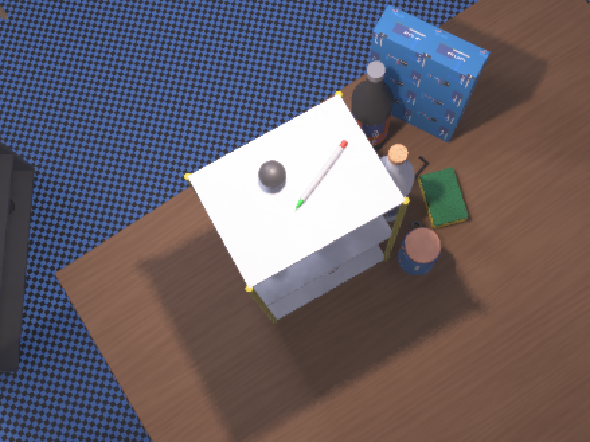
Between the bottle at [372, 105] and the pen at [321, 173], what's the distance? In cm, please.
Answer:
~30 cm.
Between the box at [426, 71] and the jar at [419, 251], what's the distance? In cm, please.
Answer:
~32 cm.
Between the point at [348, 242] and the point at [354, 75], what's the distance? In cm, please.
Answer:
~143 cm.
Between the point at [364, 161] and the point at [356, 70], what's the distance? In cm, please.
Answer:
~157 cm.
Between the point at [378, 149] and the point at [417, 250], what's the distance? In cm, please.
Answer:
~27 cm.
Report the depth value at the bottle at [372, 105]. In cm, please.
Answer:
~125 cm.
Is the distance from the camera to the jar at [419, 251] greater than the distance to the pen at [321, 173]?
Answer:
Yes.
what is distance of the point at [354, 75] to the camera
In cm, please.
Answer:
~251 cm.
